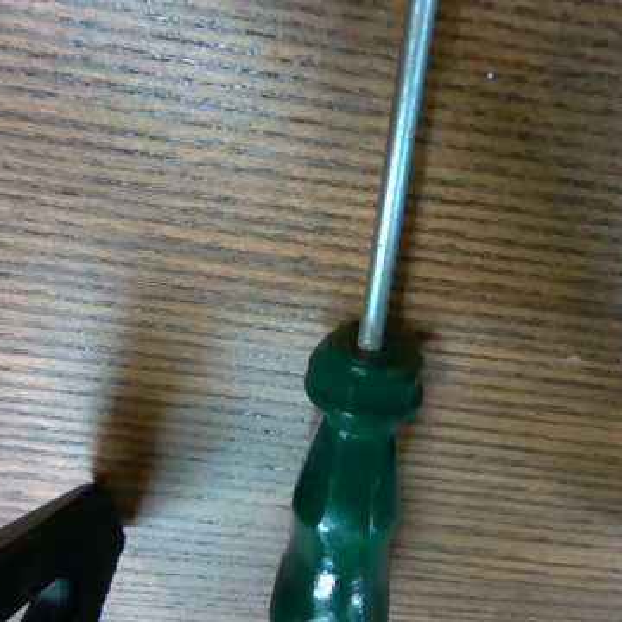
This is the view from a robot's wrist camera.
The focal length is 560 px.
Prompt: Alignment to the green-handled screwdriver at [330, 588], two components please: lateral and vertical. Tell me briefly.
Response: 0.8 centimeters left and 0.1 centimeters down.

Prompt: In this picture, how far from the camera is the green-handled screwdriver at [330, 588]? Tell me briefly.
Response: Maybe 8.3 centimeters.

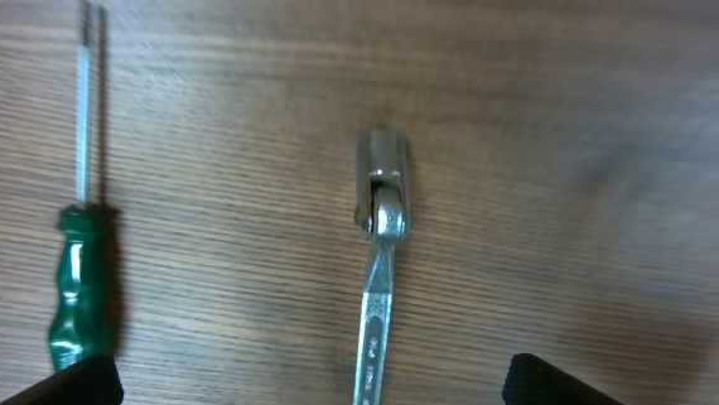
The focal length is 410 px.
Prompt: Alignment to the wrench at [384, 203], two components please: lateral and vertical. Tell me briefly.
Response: 2.0 centimeters right and 2.7 centimeters up.

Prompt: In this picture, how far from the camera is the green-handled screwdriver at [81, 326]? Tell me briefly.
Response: Maybe 14.6 centimeters.

